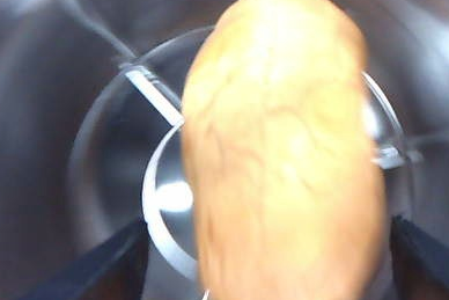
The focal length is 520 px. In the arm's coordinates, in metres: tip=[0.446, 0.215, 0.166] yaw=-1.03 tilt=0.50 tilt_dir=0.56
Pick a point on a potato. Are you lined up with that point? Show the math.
Potato: at (284, 176)
Spot straight below the gripper: (272, 236)
Offset right in the picture ≈ 0.002 m
Offset up in the picture ≈ 0.014 m
Picture right, in the arm's axes = (cos(yaw), sin(yaw)) = (cos(-1.03), sin(-1.03)) = (0.515, -0.857)
Picture up, in the arm's axes = (-sin(yaw), cos(yaw)) = (0.857, 0.515)
Move = offset right × picture right + offset up × picture up = 0.002 × (0.515, -0.857) + 0.014 × (0.857, 0.515) = (0.013, 0.005) m
Target = tip + move = (0.446, 0.215) + (0.013, 0.005) = (0.459, 0.220) m
Distance to move = √(0.013² + 0.005²) = 0.014 m
Lined up (within 0.02 m)? 0.014 < 0.02, so yes
